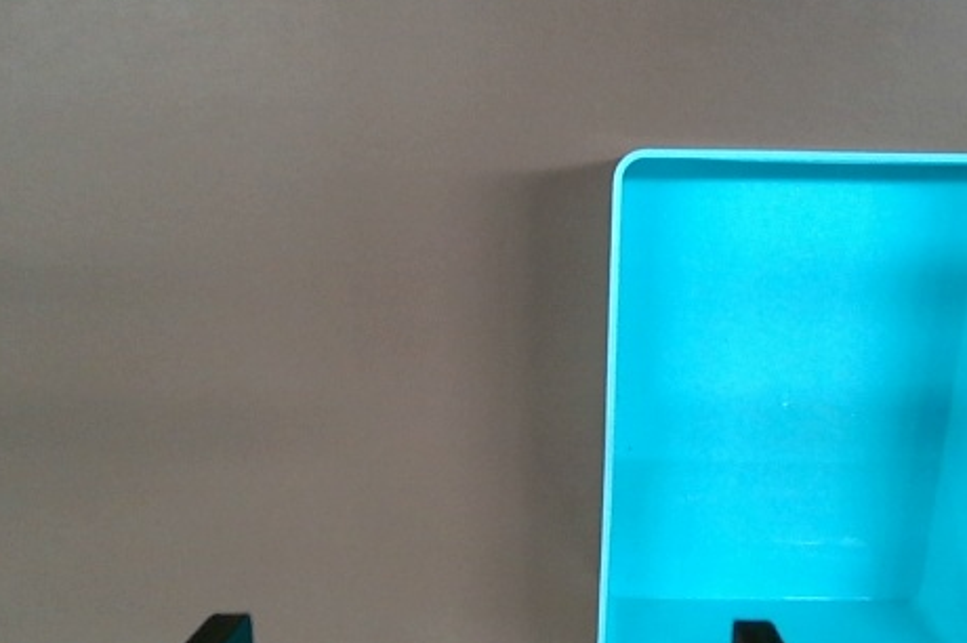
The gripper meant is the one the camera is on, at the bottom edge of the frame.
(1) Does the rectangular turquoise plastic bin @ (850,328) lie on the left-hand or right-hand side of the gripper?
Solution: right
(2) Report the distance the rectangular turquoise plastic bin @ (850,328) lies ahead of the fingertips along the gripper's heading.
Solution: roughly 343mm
